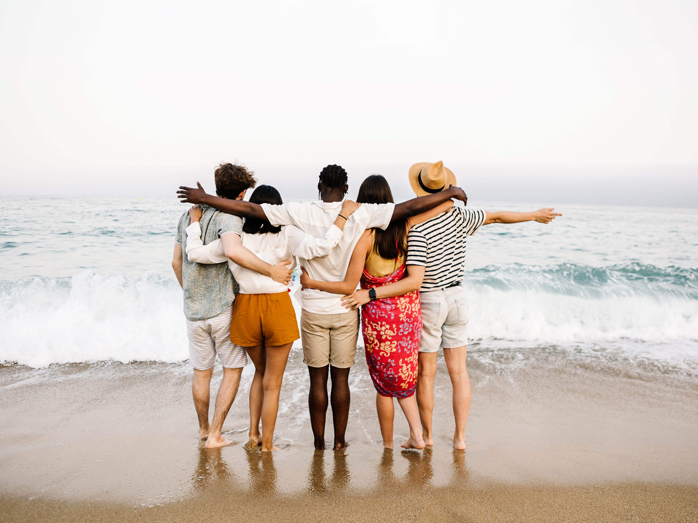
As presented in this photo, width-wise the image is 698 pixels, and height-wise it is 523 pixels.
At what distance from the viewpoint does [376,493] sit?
2363 millimetres

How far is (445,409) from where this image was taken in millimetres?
3749

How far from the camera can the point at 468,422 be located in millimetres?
3524

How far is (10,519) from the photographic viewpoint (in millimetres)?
2201

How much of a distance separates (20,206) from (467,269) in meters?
15.2

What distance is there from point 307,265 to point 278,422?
1.43 metres

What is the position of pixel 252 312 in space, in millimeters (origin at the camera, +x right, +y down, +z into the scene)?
(-572, 300, 2709)

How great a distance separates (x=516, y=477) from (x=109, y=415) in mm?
2959

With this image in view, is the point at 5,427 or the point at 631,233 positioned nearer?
the point at 5,427

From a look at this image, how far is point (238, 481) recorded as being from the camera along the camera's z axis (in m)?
2.47

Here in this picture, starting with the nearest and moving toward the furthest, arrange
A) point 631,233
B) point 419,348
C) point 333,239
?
point 333,239, point 419,348, point 631,233

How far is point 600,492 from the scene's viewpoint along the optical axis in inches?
96.0

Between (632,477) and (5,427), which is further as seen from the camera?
(5,427)

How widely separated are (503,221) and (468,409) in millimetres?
1269

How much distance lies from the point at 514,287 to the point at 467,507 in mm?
6232

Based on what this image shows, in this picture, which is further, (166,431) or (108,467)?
(166,431)

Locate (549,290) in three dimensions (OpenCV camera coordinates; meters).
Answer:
(3.54, 0.52, 7.97)

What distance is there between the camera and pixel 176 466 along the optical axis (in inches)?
105

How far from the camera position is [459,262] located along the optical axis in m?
2.90

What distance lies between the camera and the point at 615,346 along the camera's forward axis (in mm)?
5852

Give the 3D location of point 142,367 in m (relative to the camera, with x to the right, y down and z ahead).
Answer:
(-2.17, 1.12, 4.84)

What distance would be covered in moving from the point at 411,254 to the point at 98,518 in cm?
205

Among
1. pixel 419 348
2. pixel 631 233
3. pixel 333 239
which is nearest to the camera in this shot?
pixel 333 239
